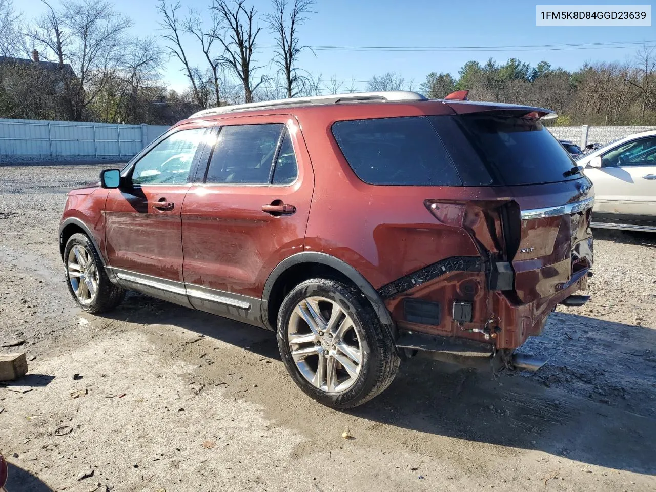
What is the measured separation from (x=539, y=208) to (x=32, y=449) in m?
3.17

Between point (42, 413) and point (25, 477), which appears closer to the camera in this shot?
point (25, 477)

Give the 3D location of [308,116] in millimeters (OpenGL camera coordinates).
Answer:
(-135, 889, -3408)

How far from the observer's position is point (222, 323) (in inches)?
192

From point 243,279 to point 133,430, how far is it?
1.21 meters

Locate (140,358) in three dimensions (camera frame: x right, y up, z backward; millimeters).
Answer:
(-1532, -920, -4059)

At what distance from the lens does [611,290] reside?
18.6 feet

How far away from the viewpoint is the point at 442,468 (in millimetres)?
2682

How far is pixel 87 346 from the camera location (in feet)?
14.1

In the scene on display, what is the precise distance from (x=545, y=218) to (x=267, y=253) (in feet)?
5.80

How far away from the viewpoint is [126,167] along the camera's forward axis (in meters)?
4.73

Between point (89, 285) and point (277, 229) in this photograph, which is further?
point (89, 285)

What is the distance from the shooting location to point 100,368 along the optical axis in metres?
3.87

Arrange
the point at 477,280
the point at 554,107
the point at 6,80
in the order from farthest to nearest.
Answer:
the point at 554,107 → the point at 6,80 → the point at 477,280

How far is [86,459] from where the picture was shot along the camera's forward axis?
2766mm

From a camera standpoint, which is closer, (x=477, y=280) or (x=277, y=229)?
(x=477, y=280)

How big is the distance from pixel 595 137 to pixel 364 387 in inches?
1190

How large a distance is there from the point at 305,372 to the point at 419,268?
1.15 meters

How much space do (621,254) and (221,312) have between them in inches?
247

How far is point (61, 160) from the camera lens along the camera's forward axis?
2895 cm

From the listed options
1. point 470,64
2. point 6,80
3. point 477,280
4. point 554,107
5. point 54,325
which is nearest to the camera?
point 477,280

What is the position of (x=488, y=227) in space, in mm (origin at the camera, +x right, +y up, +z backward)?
(834, 95, -2584)

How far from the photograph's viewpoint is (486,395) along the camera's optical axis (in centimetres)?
343
